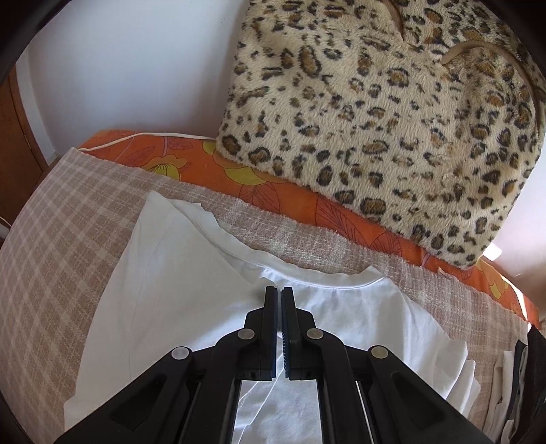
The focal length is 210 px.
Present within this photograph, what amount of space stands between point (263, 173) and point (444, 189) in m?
0.195

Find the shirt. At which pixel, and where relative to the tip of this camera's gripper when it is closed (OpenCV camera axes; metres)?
(170, 273), offset (-0.078, -0.009, 0.011)

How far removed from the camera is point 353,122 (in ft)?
0.534

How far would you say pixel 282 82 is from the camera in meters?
0.164

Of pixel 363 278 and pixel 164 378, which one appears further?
pixel 363 278

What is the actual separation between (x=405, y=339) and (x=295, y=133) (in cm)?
20.4

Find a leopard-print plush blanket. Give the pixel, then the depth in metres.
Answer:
(392, 120), 0.148 metres

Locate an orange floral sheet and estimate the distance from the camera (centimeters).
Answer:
(273,191), 21.1 centimeters

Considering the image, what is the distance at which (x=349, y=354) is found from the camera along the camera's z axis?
6.8 cm

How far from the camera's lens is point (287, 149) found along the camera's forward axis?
19.3 cm

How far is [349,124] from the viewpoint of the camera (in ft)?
0.541

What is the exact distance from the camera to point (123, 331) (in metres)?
0.117

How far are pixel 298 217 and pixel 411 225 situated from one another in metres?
0.118

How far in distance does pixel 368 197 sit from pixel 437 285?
11.9 cm

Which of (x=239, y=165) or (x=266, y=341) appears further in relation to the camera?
(x=239, y=165)

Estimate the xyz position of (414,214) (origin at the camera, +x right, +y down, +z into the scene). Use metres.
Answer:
(0.142, -0.023, 0.178)

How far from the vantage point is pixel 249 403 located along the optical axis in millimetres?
105

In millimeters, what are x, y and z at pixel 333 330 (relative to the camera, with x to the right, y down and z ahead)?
(43, 67, 136)

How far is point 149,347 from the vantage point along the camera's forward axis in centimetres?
11.2

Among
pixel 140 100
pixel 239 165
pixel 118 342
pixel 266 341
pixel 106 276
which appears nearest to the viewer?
pixel 266 341
